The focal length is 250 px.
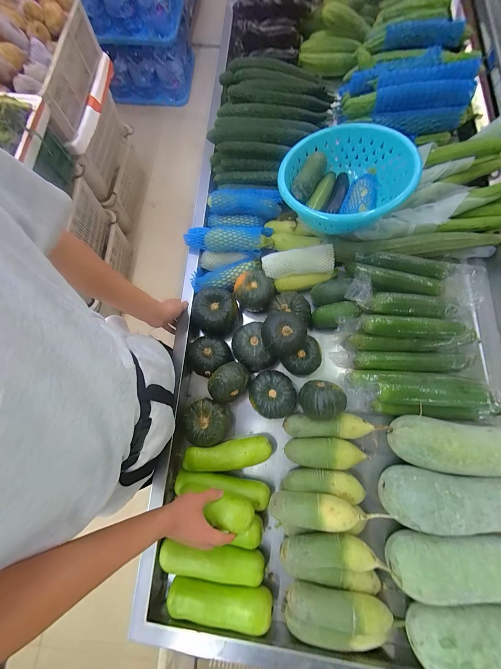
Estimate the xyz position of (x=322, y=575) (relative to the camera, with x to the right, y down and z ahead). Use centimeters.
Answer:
(13.9, 46.5, 48.0)

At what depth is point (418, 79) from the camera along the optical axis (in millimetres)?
677

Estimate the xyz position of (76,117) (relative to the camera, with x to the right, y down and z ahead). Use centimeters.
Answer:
(-72.2, -90.0, 102.8)

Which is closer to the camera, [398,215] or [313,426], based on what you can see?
[313,426]

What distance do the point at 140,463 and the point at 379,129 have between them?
902mm

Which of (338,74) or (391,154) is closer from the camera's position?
(391,154)

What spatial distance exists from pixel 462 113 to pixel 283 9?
2.321ft

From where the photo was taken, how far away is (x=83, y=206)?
3.560 ft

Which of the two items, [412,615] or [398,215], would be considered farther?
[398,215]

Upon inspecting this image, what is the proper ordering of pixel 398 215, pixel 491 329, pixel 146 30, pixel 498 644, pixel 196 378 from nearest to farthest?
pixel 498 644 → pixel 491 329 → pixel 398 215 → pixel 196 378 → pixel 146 30

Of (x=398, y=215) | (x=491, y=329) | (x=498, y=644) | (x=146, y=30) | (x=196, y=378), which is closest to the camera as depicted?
(x=498, y=644)

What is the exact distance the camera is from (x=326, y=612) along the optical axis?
438mm

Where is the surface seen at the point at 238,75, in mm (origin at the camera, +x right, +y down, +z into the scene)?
(-40, -842, 808)

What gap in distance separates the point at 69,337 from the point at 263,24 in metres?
1.128

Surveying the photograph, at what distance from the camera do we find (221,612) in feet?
1.610

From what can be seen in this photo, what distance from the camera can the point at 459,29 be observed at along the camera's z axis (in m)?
0.776

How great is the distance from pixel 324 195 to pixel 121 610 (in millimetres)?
1899

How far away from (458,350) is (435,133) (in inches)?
23.85

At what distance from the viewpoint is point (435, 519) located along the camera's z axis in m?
0.450

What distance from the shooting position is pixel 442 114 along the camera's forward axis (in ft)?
2.209

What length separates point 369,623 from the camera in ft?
1.430

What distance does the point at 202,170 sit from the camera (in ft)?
2.761

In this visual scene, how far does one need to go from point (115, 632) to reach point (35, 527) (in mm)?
1533
